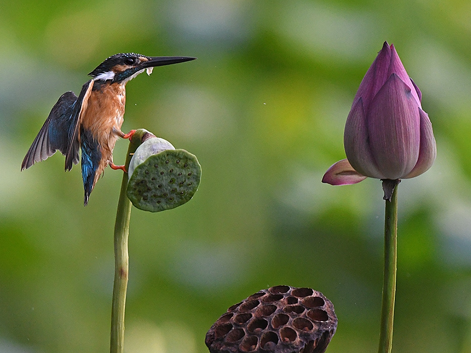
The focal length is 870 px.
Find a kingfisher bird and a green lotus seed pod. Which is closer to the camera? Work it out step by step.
Kingfisher bird: at (92, 117), depth ≈ 71.9 cm
Green lotus seed pod: at (162, 176), depth ≈ 62.4 cm
Comparison: 62.4 < 71.9
Closer: green lotus seed pod
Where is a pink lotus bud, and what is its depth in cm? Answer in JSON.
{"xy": [386, 126], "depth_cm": 63.5}
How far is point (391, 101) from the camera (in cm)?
63.8
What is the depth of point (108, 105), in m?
0.722
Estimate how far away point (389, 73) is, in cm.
65.2
